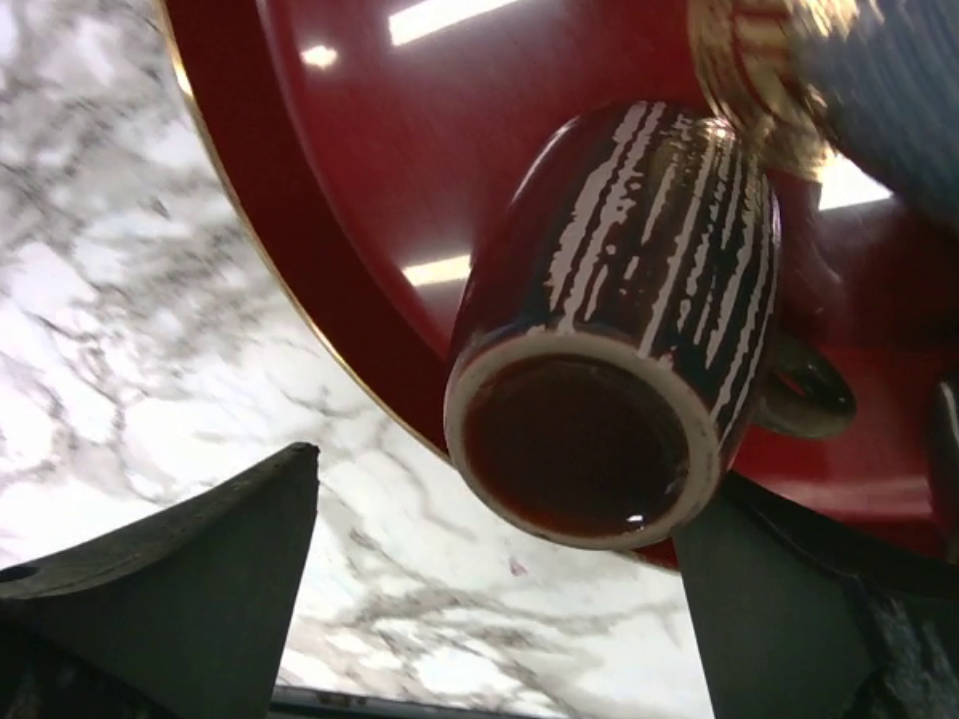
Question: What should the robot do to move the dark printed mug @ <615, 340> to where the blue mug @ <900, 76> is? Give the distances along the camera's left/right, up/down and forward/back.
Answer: 3.3 cm to the right, then 3.1 cm up, then 1.2 cm back.

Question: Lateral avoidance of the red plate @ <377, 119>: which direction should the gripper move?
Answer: Right.

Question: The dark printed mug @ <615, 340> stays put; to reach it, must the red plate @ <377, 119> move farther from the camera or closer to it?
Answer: Closer.

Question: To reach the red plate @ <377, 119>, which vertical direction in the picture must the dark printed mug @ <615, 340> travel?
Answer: Up.

